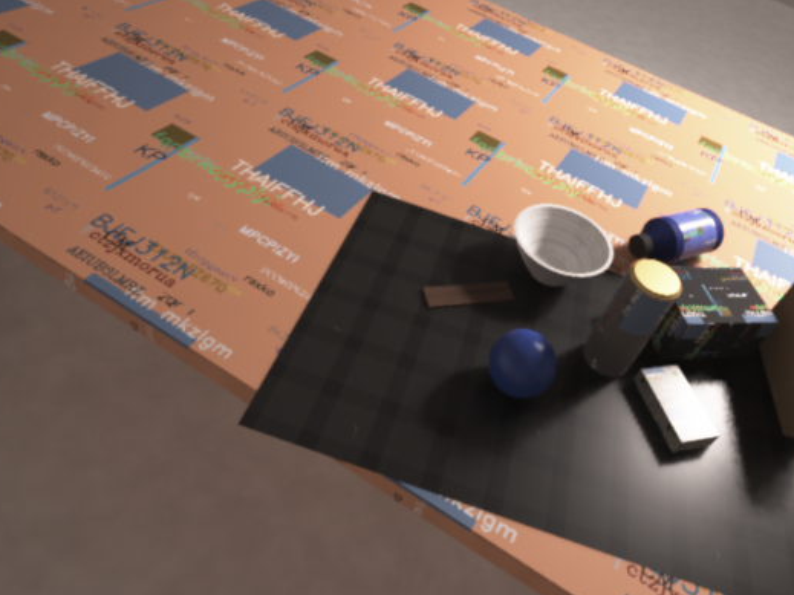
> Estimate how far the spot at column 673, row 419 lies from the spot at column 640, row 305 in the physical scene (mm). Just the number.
128
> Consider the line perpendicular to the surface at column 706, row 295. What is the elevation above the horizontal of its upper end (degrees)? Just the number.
90
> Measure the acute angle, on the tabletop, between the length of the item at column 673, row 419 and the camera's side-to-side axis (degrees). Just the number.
77
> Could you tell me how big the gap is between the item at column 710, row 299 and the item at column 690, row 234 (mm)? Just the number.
48
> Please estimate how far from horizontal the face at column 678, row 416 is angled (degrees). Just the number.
1
